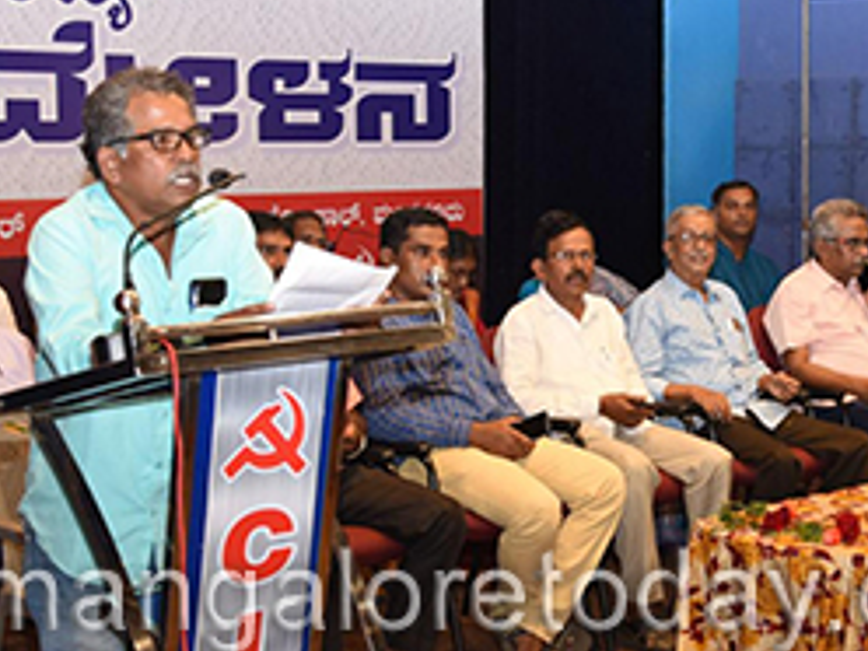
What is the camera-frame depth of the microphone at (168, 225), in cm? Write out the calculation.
Edge pixels: (240, 171), (121, 356)
Actual span across the line of sight ≈ 26.9 cm
Apparent span = √((240 − 121)² + (356 − 171)²) = 220 px
Focal length ≈ 1890 px
Depth = focal length × actual span / apparent span = 1890 × 26.9 / 220 = 231.1 cm
